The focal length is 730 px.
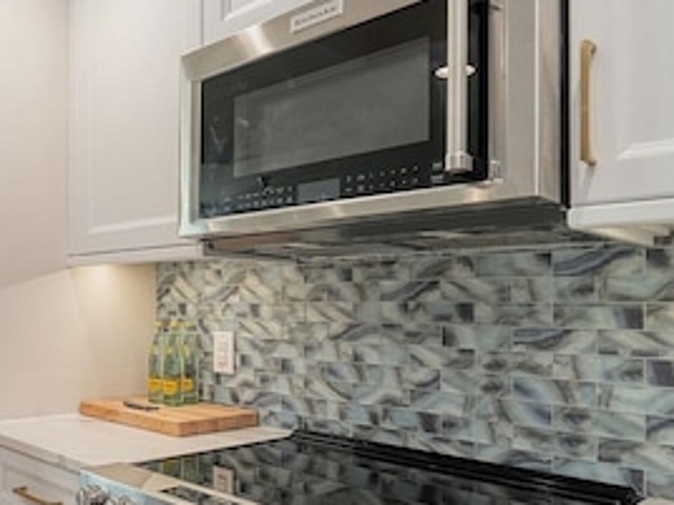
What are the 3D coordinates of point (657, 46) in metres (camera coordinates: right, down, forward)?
(0.42, -0.27, 1.14)

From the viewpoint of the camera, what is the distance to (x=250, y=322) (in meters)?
2.02

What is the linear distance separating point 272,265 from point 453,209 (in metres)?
0.81

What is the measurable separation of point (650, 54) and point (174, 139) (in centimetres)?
103

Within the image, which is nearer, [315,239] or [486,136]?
[486,136]

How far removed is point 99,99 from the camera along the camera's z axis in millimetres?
2003

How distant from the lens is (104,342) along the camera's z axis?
2163 millimetres

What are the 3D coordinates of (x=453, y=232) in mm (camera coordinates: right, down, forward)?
(197, -29, 1396)

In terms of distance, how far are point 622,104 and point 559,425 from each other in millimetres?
624

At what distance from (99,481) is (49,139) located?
112 centimetres

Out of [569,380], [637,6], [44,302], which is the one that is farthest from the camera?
[44,302]

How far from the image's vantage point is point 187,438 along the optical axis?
5.83 ft

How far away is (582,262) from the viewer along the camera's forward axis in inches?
58.4

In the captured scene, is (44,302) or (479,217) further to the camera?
(44,302)

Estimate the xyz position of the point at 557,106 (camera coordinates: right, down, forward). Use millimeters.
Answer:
(308, -206, 1191)

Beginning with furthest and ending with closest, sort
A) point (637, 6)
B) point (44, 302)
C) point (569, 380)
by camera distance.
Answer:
point (44, 302) → point (569, 380) → point (637, 6)

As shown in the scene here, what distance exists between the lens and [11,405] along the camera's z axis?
1.90 metres

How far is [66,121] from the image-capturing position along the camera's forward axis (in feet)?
6.92

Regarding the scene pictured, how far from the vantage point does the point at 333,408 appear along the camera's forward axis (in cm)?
181

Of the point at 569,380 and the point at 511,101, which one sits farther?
the point at 569,380

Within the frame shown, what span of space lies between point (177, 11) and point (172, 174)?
0.39 meters

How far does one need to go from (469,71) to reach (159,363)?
129 cm

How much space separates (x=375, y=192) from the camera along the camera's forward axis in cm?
131
